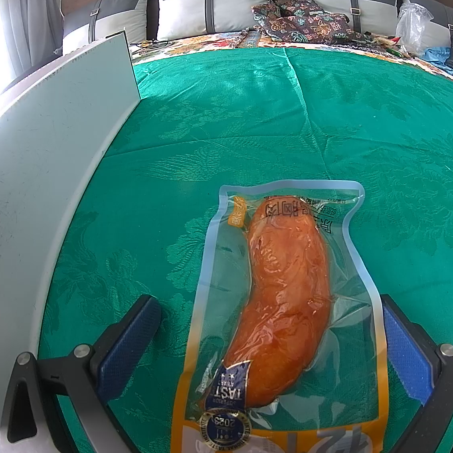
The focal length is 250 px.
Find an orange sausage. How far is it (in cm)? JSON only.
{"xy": [284, 312], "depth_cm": 9.2}
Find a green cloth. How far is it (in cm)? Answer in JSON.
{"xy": [340, 132], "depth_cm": 19.7}
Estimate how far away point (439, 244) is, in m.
0.129
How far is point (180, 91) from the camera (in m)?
0.259
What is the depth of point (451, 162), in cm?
18.2
